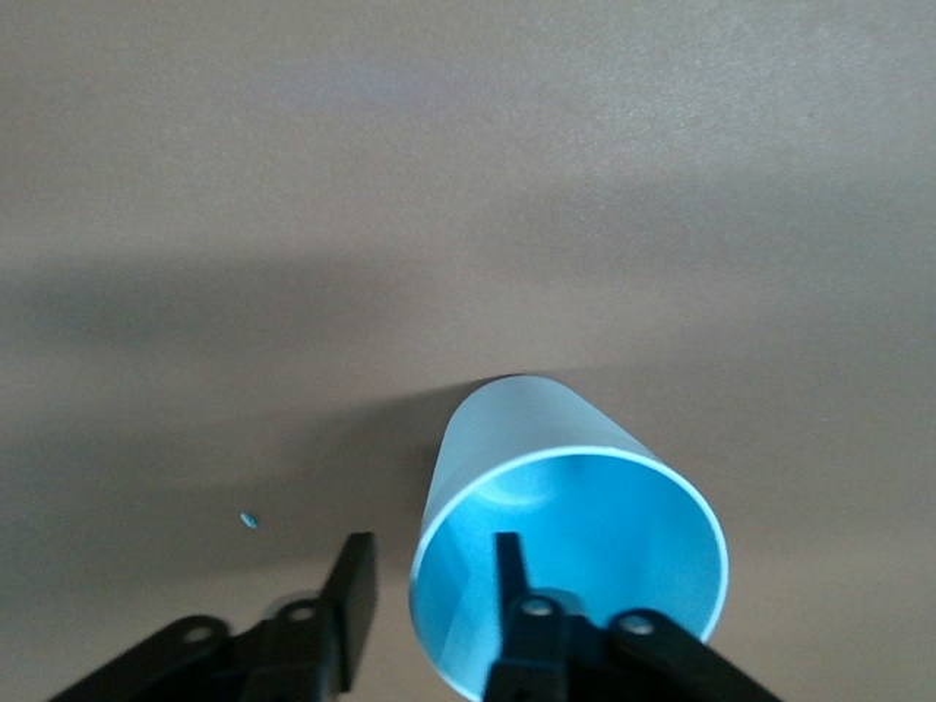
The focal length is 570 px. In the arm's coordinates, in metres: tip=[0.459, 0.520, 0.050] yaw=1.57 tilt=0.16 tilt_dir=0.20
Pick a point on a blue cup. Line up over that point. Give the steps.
Blue cup: pixel (619, 534)
Going straight down, the gripper lands at: (434, 559)
Gap right in the image ≈ 0.057 m
Gap up in the image ≈ -0.001 m
Image right, in the arm's axes = (cos(yaw), sin(yaw)) = (cos(1.57), sin(1.57)) = (0.001, 1.000)
Image up, in the arm's axes = (-sin(yaw), cos(yaw)) = (-1.000, 0.001)
Move = gap right × image right + gap up × image up = 0.057 × (0.001, 1.000) + (-0.001) × (-1.000, 0.001) = (0.001, 0.057) m
Target = tip + move = (0.459, 0.520) + (0.001, 0.057) = (0.460, 0.577) m
Length of the move = √(0.001² + 0.057²) = 0.057 m
Lined up to begin with (within 0.02 m)? 0.057 ≥ 0.02, so no
